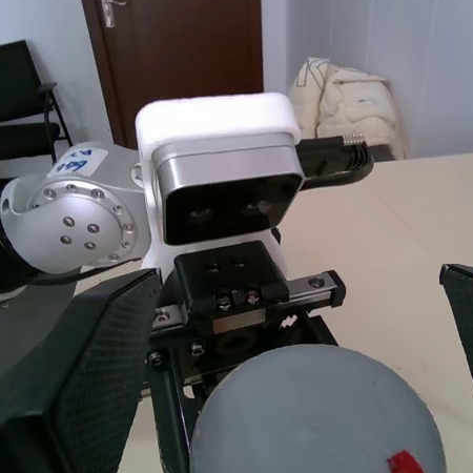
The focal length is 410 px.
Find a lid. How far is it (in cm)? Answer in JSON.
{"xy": [314, 426], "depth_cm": 8.0}
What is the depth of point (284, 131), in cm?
11.6
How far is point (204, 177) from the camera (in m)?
0.107
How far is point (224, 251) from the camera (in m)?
0.143
